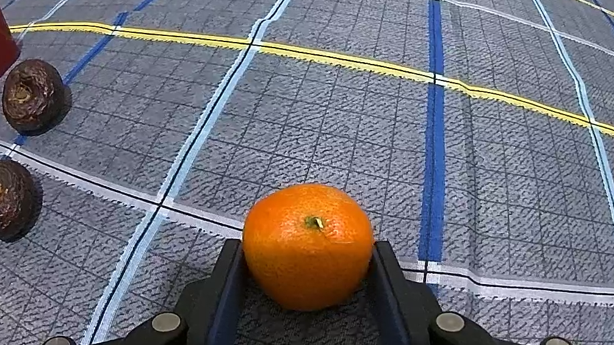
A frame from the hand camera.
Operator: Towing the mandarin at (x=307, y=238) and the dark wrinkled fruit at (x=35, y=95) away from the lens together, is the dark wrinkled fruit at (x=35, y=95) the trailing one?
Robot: No.
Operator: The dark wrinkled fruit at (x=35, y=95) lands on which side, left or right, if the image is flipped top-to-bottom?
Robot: Left.
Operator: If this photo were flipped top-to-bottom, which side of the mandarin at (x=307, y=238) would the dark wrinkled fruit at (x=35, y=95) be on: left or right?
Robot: Left.
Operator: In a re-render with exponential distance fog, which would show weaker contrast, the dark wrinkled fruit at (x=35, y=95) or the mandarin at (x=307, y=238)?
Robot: The dark wrinkled fruit.
